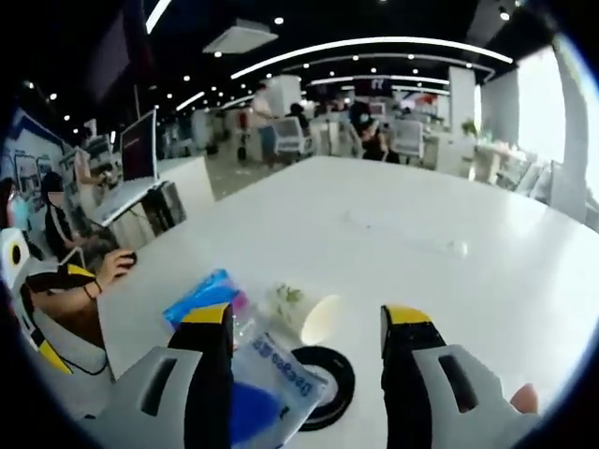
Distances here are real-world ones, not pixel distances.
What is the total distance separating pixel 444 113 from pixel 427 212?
4258 millimetres

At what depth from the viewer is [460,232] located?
37.2cm

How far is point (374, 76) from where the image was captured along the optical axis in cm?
230.2

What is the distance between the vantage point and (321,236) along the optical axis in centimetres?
42.9

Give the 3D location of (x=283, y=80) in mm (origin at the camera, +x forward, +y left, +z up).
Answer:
(2967, 371, 2559)

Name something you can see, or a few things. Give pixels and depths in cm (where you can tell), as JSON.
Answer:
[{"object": "paper cup", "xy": [314, 316], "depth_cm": 20.2}, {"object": "monitor", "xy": [138, 145]}]

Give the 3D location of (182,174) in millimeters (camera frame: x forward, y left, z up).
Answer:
(1639, 1180, 453)

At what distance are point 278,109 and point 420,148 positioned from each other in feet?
7.51

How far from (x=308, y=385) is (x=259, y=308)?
0.402 ft

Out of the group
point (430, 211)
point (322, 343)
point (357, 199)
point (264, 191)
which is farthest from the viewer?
point (264, 191)

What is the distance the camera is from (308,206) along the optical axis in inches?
22.11

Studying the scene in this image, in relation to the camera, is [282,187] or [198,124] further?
[198,124]

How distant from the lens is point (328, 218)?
1.620 ft

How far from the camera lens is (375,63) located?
332.8 cm

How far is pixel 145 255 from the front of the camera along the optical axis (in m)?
0.41

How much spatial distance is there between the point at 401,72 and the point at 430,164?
2804 mm

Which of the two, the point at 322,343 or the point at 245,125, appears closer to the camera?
the point at 322,343

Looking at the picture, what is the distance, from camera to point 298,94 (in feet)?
10.61
